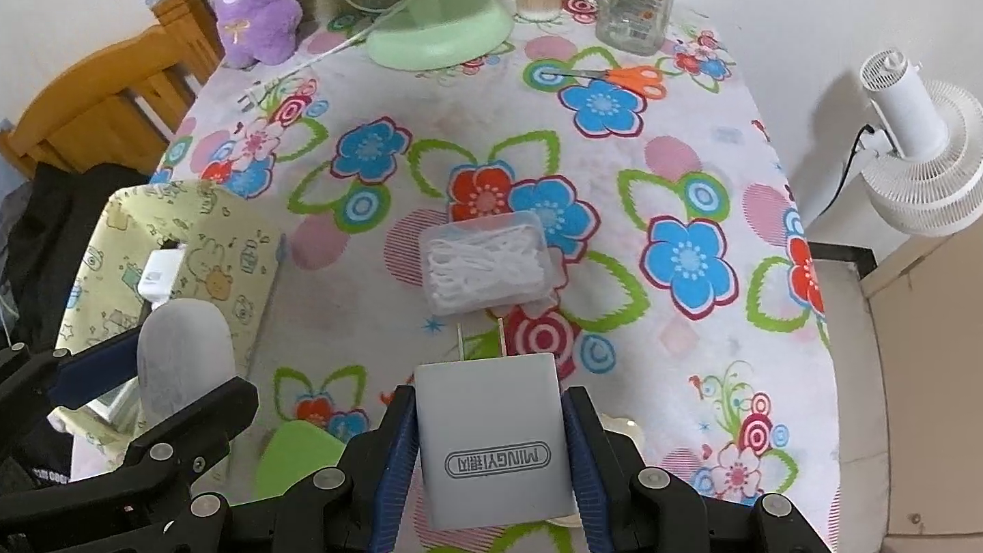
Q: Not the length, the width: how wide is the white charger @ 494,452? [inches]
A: Just about 1.5 in.
